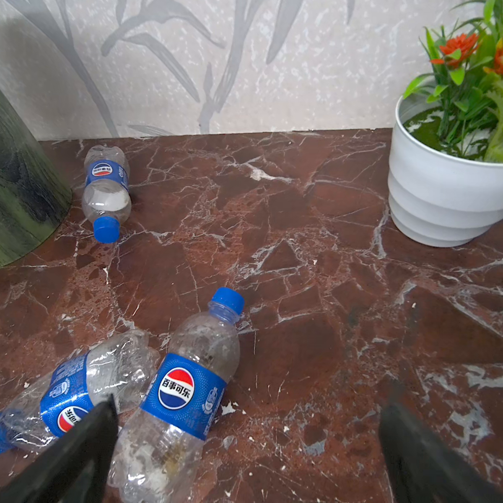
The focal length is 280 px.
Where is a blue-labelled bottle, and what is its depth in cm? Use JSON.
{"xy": [159, 446], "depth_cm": 19.0}
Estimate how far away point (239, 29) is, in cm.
40.0
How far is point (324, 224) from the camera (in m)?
0.345
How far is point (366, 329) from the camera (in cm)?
26.6
